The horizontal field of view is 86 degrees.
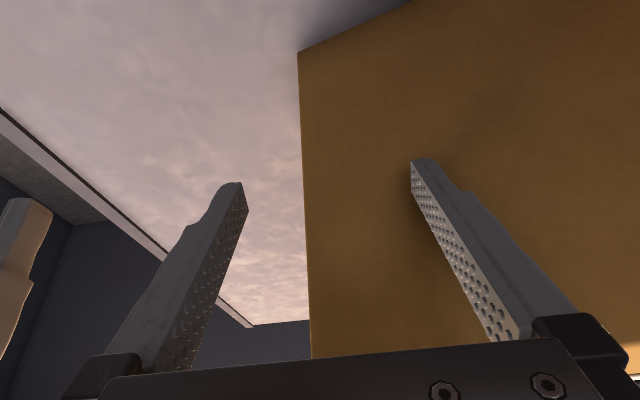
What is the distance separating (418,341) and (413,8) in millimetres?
222

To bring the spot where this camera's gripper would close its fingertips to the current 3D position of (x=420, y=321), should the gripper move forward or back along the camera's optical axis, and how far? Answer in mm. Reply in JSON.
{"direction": "back", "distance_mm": 28}

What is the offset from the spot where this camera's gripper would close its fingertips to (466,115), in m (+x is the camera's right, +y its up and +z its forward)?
(0.074, 0.038, 0.012)

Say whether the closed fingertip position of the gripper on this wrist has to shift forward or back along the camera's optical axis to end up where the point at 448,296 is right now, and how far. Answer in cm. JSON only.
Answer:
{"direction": "back", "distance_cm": 2.8}

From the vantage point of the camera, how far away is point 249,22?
0.840ft

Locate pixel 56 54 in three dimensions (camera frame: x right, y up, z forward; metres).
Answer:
(-0.205, 0.113, 0.267)

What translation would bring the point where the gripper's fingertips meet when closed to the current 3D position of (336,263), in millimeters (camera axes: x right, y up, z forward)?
(5, -38, 0)

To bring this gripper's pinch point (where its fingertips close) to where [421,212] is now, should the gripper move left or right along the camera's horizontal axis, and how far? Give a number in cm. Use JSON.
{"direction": "right", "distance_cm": 4.5}

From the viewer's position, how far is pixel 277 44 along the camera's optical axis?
272 millimetres

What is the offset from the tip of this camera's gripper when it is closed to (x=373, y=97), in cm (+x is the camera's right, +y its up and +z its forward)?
(3.0, 5.8, 4.8)

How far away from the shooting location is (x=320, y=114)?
22.8 cm

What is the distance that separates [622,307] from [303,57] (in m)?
0.243

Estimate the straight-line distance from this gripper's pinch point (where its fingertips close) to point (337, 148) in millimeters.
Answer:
46

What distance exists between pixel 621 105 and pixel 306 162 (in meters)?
0.154

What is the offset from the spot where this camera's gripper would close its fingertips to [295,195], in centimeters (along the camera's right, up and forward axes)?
(-3.5, -0.1, 27.8)

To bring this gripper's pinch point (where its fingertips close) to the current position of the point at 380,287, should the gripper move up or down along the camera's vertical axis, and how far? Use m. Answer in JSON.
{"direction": "down", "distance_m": 0.046}

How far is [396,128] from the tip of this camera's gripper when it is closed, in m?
0.059

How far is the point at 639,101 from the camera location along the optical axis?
148 mm

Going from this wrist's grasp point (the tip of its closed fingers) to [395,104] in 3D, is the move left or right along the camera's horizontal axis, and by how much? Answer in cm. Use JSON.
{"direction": "right", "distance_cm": 4.2}

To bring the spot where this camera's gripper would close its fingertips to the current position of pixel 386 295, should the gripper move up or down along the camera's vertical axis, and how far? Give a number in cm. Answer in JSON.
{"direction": "down", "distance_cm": 4.9}
